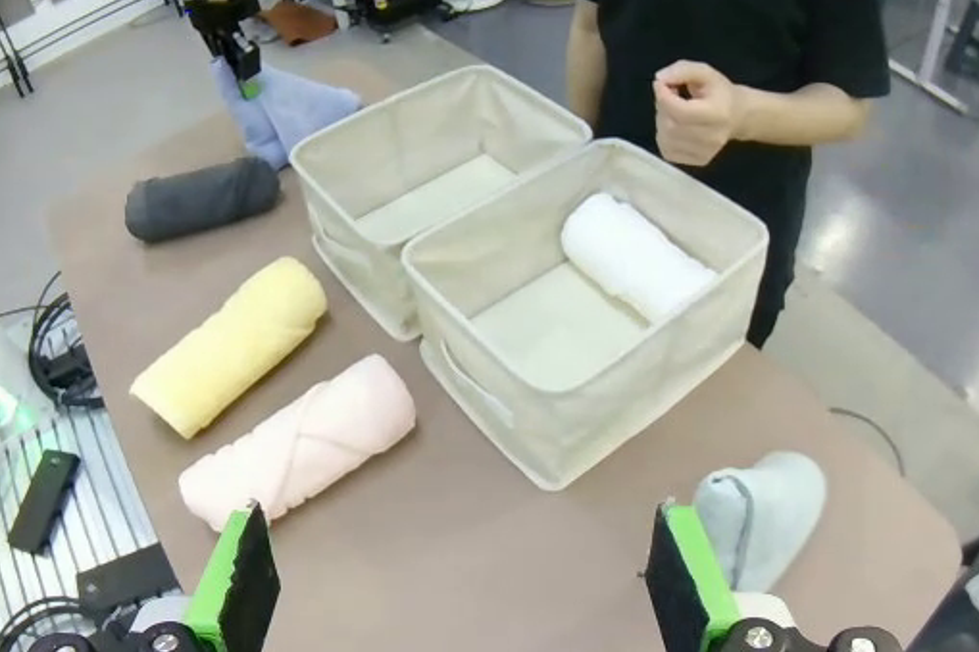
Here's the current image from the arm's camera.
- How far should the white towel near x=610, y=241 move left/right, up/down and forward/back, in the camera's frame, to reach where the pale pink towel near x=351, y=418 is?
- Left by 25.0 cm, then down by 16.8 cm, then back by 9.5 cm
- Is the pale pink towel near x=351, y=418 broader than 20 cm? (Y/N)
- N
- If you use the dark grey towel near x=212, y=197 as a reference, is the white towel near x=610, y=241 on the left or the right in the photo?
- Right
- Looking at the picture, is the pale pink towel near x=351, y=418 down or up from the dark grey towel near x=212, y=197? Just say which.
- Down
